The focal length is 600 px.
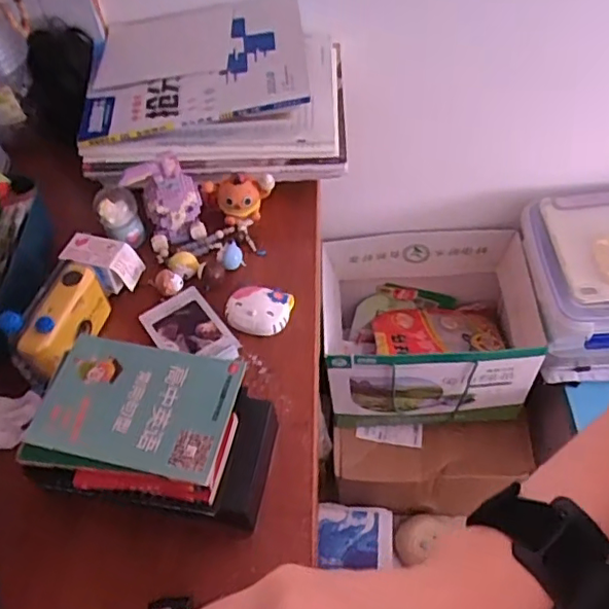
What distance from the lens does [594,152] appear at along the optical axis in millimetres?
908

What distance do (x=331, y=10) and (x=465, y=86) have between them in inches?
7.38

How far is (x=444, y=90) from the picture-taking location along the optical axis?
0.766 meters

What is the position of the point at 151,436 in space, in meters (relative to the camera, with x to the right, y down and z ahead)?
(-0.112, 0.097, 0.444)

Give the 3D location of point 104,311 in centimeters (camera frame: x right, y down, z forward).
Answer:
(-19.8, 0.7, 59.8)

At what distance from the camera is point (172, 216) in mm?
651

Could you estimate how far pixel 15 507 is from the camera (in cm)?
51.1

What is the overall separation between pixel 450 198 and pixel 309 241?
0.402m

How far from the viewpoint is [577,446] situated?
31.5 cm

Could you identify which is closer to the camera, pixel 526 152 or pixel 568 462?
pixel 568 462

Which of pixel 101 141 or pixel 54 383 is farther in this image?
pixel 101 141

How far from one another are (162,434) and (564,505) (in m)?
0.284

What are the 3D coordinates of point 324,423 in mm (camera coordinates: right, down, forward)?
(38, 225, 1147)

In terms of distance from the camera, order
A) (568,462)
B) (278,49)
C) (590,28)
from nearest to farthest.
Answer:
(568,462), (590,28), (278,49)

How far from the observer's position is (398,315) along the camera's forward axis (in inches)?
47.76

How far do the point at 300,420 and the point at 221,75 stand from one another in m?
0.400

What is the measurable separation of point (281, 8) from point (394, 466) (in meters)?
0.822

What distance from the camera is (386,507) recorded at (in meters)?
1.277

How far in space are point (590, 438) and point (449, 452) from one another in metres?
0.902

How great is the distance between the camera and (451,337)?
3.860 feet

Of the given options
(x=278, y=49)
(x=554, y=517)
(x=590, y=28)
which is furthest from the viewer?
(x=278, y=49)

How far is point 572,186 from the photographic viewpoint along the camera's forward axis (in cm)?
98.1
